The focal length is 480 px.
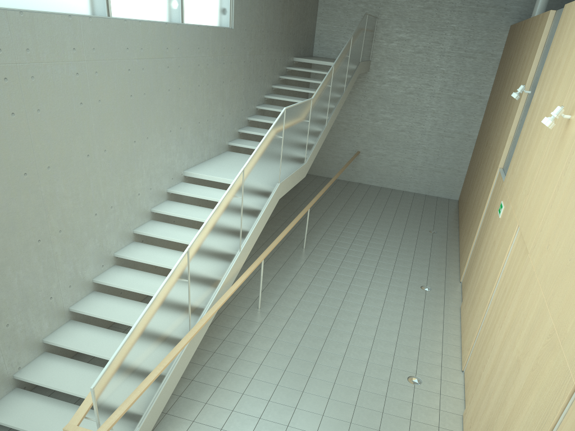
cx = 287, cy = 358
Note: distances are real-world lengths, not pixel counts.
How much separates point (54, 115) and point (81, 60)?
70 cm

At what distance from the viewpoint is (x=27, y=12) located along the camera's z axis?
409 centimetres

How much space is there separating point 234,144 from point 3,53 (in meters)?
5.20

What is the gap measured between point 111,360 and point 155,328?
2.31ft

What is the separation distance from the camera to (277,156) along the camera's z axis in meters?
6.75

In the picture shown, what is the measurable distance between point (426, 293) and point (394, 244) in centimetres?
224

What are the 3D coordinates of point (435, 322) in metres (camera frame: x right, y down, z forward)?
(2.32, -0.55, 7.47)

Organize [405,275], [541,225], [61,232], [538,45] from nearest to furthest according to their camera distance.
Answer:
[541,225] → [61,232] → [538,45] → [405,275]

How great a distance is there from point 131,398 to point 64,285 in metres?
2.14

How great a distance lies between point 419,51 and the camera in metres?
12.0

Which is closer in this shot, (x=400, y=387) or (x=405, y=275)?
(x=400, y=387)

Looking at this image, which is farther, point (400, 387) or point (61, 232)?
point (400, 387)

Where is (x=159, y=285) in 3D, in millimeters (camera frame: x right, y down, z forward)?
(-1580, -902, 5902)

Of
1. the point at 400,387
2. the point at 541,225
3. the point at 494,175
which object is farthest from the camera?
the point at 494,175

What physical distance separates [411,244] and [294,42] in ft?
18.1

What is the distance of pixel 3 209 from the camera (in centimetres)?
434

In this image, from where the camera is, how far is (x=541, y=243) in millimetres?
4158

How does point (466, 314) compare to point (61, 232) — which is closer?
point (61, 232)

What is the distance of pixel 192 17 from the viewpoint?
668 centimetres

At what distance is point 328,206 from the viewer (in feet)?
39.0

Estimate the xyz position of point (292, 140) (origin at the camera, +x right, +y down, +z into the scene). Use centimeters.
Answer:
(7, -332, 725)

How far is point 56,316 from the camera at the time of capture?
540 centimetres

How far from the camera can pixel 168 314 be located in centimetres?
461
